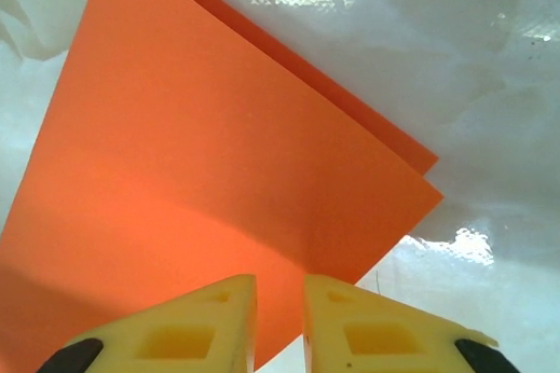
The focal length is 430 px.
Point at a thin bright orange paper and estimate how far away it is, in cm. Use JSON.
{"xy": [199, 159], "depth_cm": 11.8}
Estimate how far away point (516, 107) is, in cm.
9.0
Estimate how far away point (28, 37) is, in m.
0.121
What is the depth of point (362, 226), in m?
0.110
